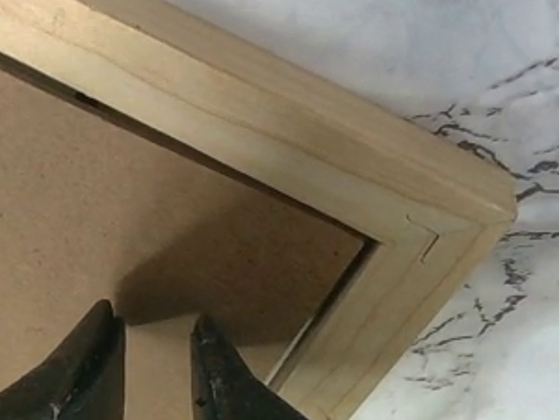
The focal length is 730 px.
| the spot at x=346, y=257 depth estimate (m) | 0.14 |
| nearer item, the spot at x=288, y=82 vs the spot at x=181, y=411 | spot at x=288, y=82 |
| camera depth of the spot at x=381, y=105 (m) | 0.13 |
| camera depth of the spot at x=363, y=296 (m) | 0.14 |
